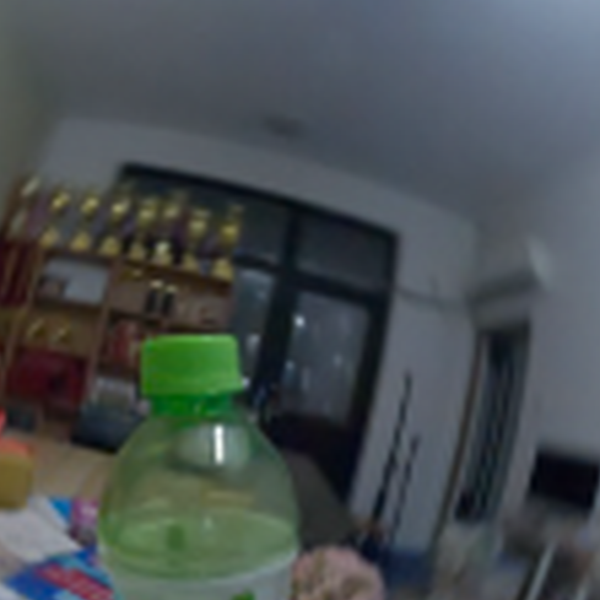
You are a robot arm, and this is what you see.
* **point <591, 397> depth value:** 2.34 m
* **measured depth of point <164, 186>:** 3.49 m
* **range to point <478, 521>:** 3.17 m
* **point <154, 132> camera depth:** 3.56 m
* **3D dist point <310, 586> to point <154, 132>:** 3.75 m
* **camera range to point <310, 586>:** 0.41 m
* **point <164, 186> ↔ point <591, 397> distance:** 3.26 m
* **lens-to-point <40, 348> distance:** 2.83 m
